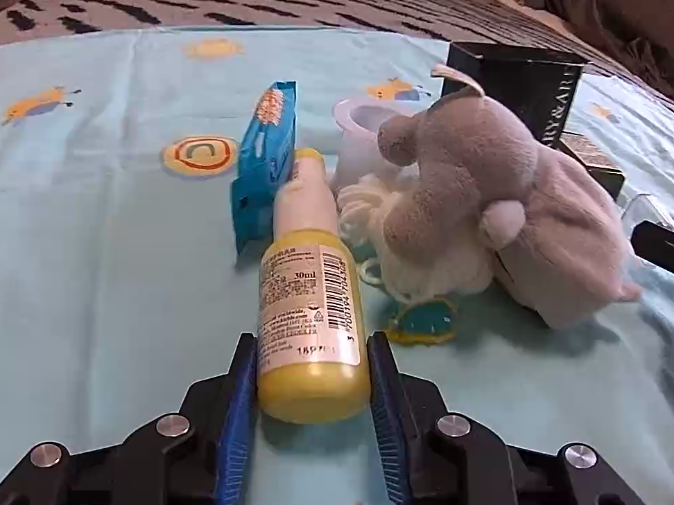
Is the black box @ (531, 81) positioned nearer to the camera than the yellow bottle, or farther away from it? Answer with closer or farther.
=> farther
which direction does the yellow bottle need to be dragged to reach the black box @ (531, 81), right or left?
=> right
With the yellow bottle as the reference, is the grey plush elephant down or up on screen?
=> up
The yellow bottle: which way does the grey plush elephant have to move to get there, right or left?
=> left
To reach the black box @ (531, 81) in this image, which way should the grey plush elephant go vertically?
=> up
